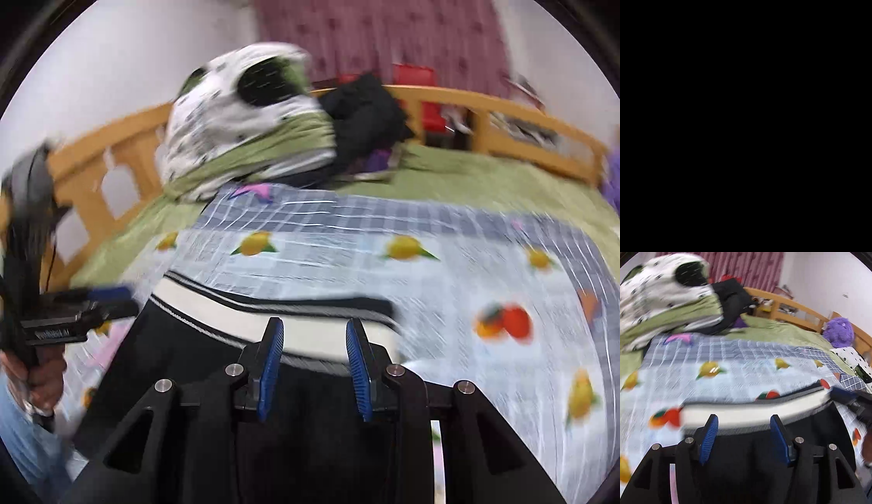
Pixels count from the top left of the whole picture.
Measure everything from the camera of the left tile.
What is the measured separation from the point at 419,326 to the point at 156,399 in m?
0.252

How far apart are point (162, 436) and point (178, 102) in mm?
915

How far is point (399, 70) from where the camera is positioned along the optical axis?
134.2 cm

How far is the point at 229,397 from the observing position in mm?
62

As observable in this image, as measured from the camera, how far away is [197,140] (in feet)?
1.847

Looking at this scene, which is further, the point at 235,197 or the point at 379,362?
the point at 235,197

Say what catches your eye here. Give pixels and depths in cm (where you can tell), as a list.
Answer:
- pants (185, 372): 19.7 cm
- waistband (247, 310)
- wooden bed rail (504, 112)

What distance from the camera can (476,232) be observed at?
0.348 m

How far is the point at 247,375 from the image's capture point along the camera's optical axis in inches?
2.91

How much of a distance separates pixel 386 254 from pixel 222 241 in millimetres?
291

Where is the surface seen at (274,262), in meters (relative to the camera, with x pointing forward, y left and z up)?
(0.359, 0.062, 0.004)

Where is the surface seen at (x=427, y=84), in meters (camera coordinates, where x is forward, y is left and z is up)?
(1.328, -0.873, 1.406)

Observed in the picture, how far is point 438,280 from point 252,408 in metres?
0.284

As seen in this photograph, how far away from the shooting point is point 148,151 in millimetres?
660

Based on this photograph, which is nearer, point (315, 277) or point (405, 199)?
point (315, 277)

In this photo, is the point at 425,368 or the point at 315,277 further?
the point at 315,277

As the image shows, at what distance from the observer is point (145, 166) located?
671 millimetres

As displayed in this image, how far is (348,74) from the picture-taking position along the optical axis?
1.587 m
